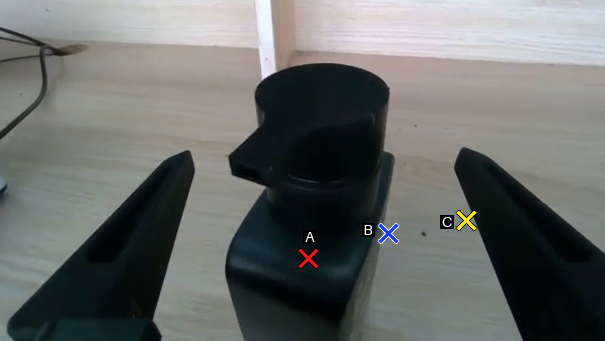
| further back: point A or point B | point B |
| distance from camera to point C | 9.2 inches |
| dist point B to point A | 5.8 inches |
